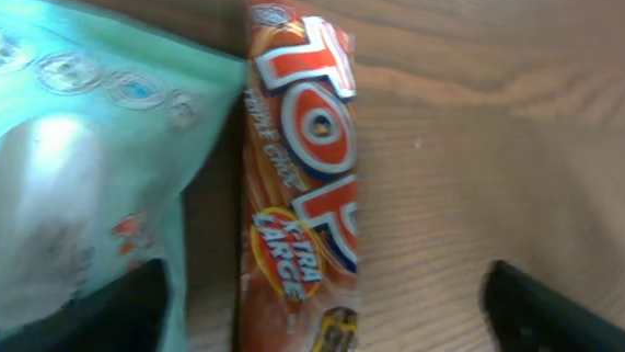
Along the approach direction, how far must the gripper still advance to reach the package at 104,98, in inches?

1.1 inches

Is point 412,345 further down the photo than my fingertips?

Yep

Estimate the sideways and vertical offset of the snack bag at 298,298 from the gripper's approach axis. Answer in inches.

Left by 0.3 inches; down by 0.9 inches

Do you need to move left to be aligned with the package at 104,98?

Yep

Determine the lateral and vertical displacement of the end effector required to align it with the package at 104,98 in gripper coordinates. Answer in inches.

Left by 2.4 inches; up by 1.7 inches

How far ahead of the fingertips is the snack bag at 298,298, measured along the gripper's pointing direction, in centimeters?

1.5 centimeters

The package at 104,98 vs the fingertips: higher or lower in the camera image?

Higher

